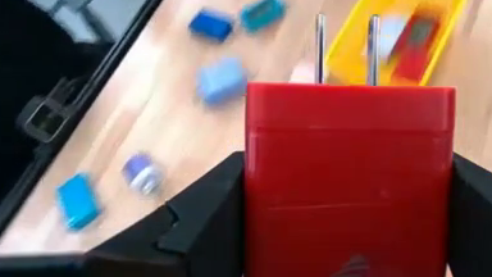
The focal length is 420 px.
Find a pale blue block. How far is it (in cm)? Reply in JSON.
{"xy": [222, 77], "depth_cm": 52.0}
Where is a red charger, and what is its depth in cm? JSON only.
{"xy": [347, 178], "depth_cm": 8.4}
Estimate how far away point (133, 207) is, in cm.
48.3
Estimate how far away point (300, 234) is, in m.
0.08
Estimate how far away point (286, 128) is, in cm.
8.4
